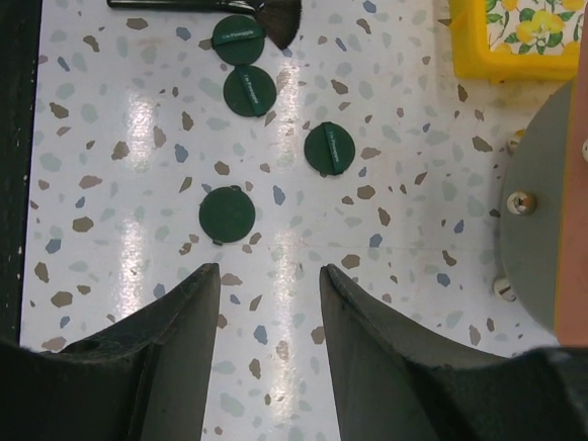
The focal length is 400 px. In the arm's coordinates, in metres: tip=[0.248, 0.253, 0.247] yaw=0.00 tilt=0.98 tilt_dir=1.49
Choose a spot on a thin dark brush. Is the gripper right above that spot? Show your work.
Thin dark brush: pixel (278, 16)
Going straight down, the gripper lands at: (241, 267)
Gap right in the picture ≈ 0.034 m
Gap up in the picture ≈ 0.249 m
Picture right, in the arm's axes = (cos(yaw), sin(yaw)) = (cos(0.00), sin(0.00)) = (1.000, 0.000)
Picture up, in the arm's axes = (-sin(yaw), cos(yaw)) = (0.000, 1.000)
Move = gap right * picture right + gap up * picture up = 0.034 * (1.000, 0.000) + 0.249 * (0.000, 1.000) = (0.034, 0.249) m
Target = tip + move = (0.248, 0.253) + (0.034, 0.249) = (0.282, 0.502) m
Distance to move = sqrt(0.034^2 + 0.249^2) = 0.251 m
Lined up (within 0.02 m)? 0.251 >= 0.02, so no
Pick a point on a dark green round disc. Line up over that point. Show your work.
Dark green round disc: pixel (227, 211)
Going straight down, the gripper lands at: (241, 267)
Gap right in the picture ≈ -0.014 m
Gap up in the picture ≈ 0.053 m
Picture right, in the arm's axes = (cos(yaw), sin(yaw)) = (cos(0.00), sin(0.00)) = (1.000, 0.000)
Picture up, in the arm's axes = (-sin(yaw), cos(yaw)) = (0.000, 1.000)
Move = gap right * picture right + gap up * picture up = -0.014 * (1.000, 0.000) + 0.053 * (0.000, 1.000) = (-0.014, 0.053) m
Target = tip + move = (0.248, 0.253) + (-0.014, 0.053) = (0.234, 0.306) m
Distance to move = sqrt((-0.014)^2 + 0.053^2) = 0.055 m
Already lined up (within 0.02 m)? 0.055 >= 0.02, so no
